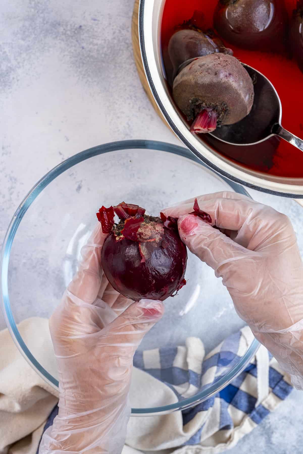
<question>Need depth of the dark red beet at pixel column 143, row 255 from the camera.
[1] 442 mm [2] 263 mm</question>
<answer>[1] 442 mm</answer>
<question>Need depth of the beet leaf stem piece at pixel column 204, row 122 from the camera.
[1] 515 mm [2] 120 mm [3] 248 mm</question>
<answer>[1] 515 mm</answer>
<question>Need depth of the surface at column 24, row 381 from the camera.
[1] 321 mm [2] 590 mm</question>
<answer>[2] 590 mm</answer>
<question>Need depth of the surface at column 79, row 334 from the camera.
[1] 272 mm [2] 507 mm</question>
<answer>[2] 507 mm</answer>
